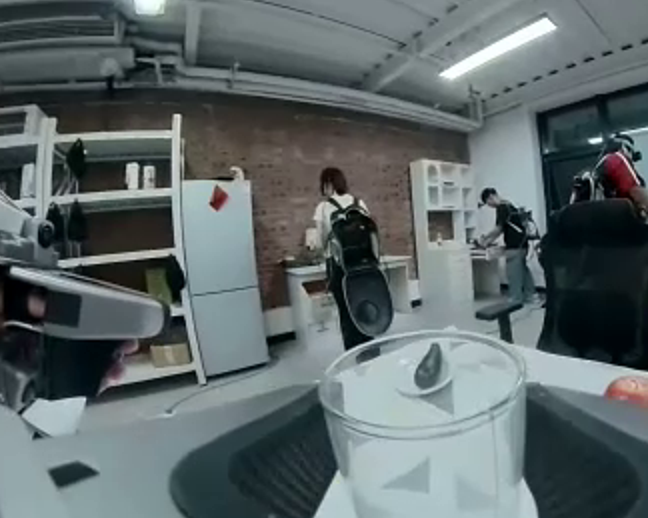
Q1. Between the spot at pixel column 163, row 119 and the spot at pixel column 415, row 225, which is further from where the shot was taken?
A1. the spot at pixel column 415, row 225

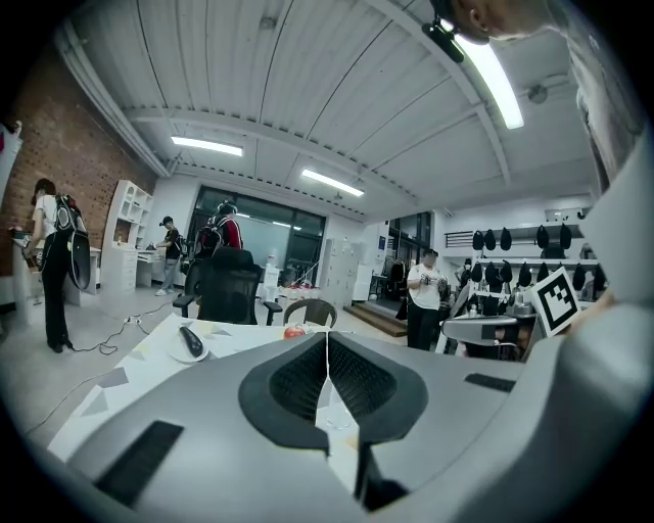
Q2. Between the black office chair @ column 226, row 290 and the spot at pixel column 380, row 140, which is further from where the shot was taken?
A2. the spot at pixel column 380, row 140

